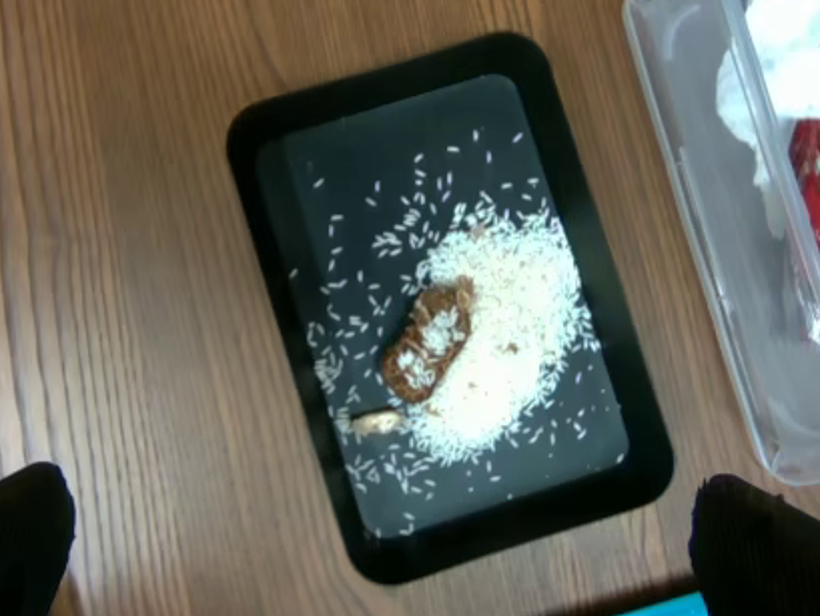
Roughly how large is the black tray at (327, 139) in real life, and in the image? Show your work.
True size: about 28.8 cm
Edges: (377, 71), (521, 543)
Size in pixels = sqrt((521 - 377)^2 + (543 - 71)^2) = 493 px
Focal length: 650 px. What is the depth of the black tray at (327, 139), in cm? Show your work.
Depth = focal length * true size / size in pixels = 650 * 28.8 / 493 = 38.0 cm
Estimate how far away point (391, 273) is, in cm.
39.1
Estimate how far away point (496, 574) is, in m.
0.386
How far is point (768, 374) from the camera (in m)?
0.389
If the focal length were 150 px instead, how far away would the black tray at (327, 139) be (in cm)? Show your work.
Depth = focal length * true size / size in pixels = 150 * 28.8 / 493 = 8.8 cm
